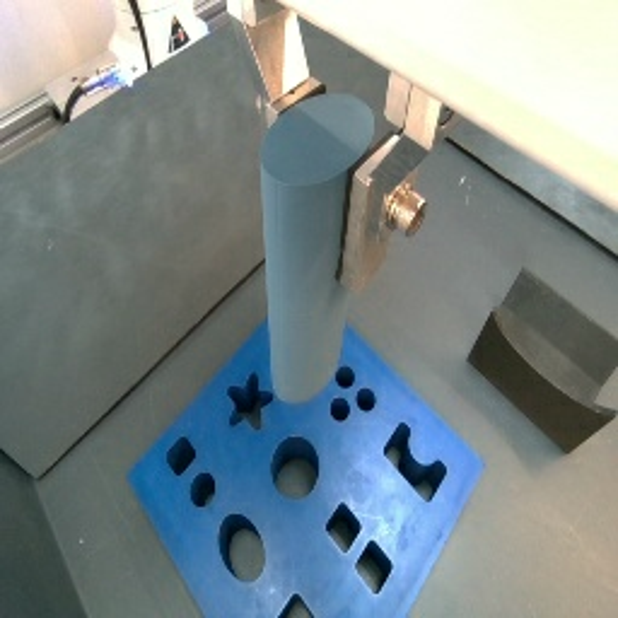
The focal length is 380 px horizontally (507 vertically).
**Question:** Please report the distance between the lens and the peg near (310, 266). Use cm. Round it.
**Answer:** approx. 13cm

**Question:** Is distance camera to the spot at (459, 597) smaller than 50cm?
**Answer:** yep

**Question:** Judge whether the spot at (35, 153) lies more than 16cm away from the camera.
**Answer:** yep

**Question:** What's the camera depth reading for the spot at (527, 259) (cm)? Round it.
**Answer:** approx. 49cm

